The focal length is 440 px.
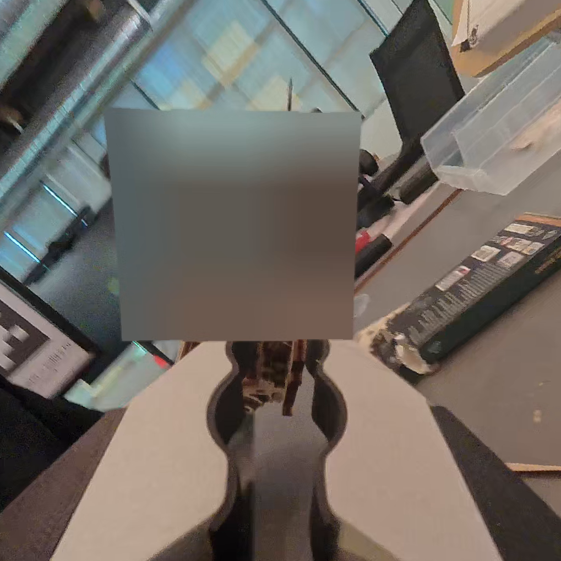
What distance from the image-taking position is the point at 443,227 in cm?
68.1

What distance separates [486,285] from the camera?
0.380 m

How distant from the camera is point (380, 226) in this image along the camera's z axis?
0.985 m

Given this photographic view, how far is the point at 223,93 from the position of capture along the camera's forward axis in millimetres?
5253

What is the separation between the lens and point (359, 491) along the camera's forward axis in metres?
0.070

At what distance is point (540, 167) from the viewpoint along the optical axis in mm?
577

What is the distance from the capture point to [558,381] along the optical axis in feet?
0.886
